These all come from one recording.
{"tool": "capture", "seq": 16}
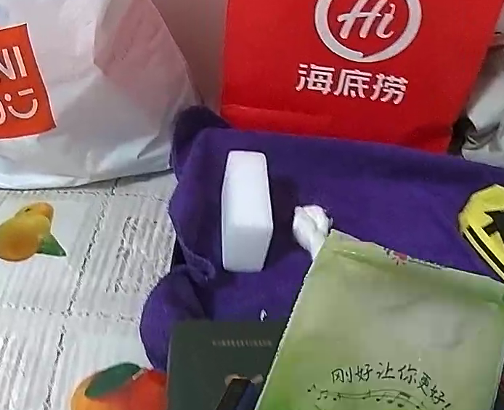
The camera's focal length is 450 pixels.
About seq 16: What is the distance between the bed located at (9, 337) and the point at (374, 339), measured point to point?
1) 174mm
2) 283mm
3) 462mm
2
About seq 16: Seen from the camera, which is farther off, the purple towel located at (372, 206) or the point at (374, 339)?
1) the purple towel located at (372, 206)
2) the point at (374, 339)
1
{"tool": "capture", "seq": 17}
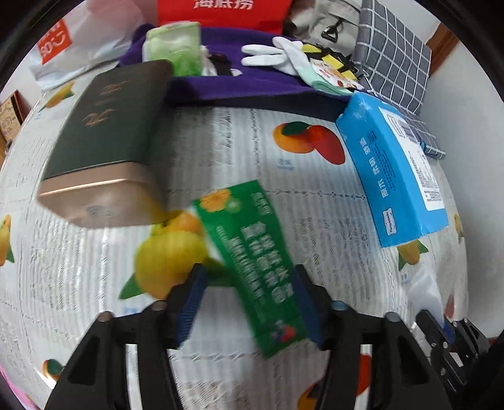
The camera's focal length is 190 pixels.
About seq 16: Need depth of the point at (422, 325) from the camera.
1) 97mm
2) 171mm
1
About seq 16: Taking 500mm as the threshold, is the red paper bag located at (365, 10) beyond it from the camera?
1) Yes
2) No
2
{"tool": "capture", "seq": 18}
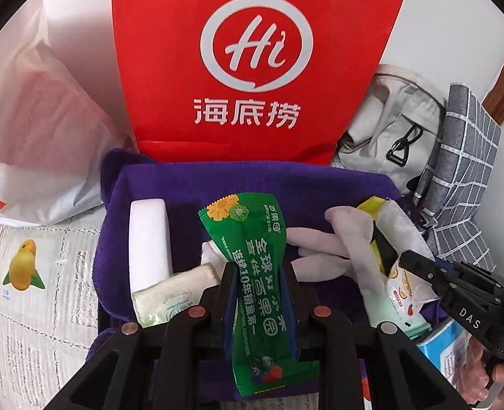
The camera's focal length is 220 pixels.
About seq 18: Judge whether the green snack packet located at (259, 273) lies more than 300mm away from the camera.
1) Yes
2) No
2
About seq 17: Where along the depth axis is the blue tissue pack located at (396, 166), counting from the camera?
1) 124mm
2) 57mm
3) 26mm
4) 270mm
1
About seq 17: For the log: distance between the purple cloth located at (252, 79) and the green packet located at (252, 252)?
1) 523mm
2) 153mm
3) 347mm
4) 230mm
2
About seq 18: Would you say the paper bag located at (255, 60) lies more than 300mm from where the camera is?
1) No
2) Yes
1
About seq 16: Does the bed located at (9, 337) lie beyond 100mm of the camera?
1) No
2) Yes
2
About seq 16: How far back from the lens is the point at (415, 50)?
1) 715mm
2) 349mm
2
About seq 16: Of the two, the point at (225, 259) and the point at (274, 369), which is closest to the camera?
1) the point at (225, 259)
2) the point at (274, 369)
2
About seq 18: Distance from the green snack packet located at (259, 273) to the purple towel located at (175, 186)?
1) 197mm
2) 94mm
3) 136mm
3
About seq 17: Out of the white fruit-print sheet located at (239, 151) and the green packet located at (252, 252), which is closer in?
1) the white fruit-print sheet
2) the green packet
2
